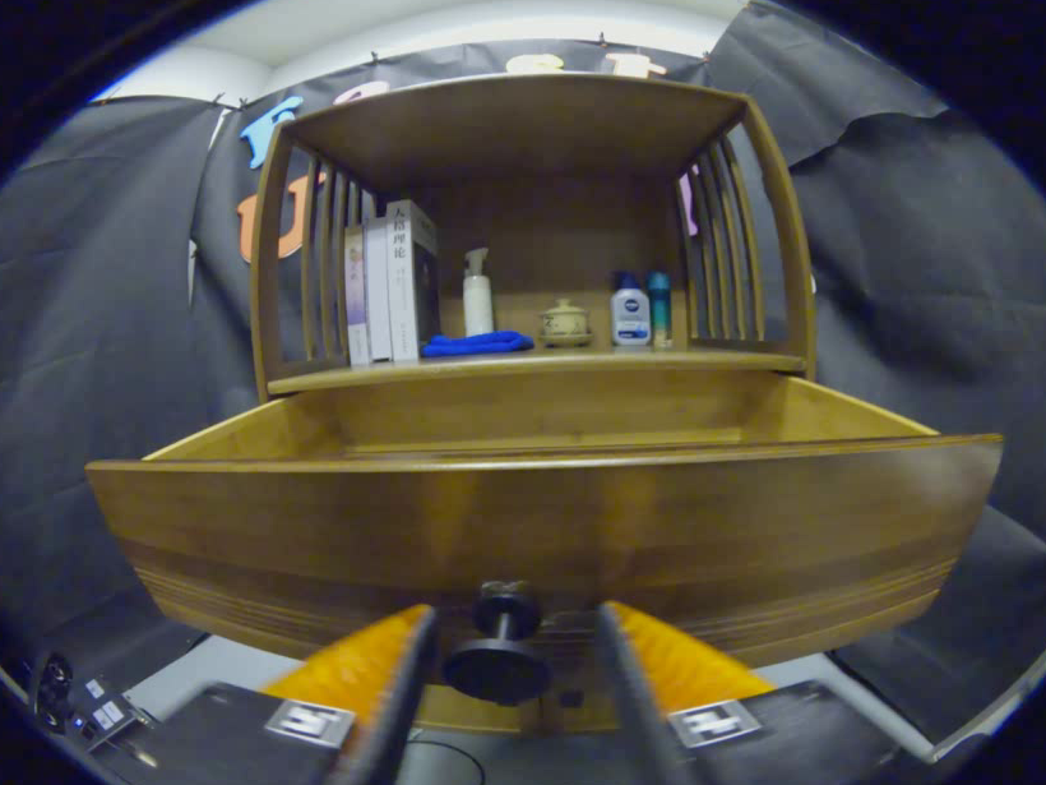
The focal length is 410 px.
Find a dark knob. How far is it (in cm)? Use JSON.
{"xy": [500, 647], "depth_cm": 11.1}
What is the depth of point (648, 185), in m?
0.544
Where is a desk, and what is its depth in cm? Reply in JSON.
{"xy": [537, 363], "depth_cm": 33.9}
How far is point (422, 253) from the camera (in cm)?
52.8
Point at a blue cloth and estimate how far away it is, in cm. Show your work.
Location: (475, 345)
Edges: (422, 348), (533, 341)
Size in the image = √((533 - 422)² + (348 - 341)²) = 111 px
Actual size ≈ 15.4 cm
Distance from the camera = focal length × actual size / size in the image = 410 × 15.4 / 111 = 56.9 cm
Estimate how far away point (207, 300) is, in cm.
85.5
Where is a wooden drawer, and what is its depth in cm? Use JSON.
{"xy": [537, 521], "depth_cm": 13.7}
